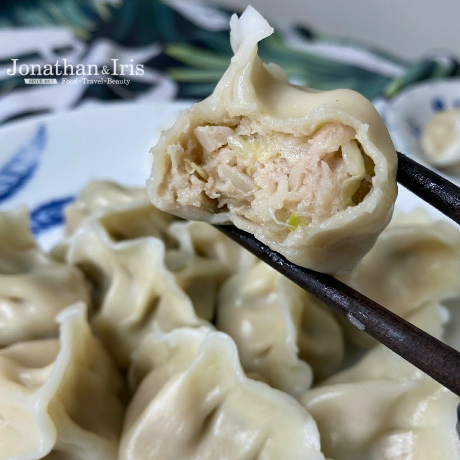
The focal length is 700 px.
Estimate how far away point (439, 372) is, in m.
0.107
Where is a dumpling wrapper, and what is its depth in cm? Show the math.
Pixel: (280, 161)
Edges: (184, 112), (390, 216)
Size in pixels = √((390 - 184)² + (216 - 112)²) = 231 px
Actual size ≈ 3.8 cm
Distance from the camera = focal length × actual size / size in pixels = 700 × 3.8 / 231 = 11.5 cm
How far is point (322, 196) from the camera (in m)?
0.110
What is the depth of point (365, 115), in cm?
10.8
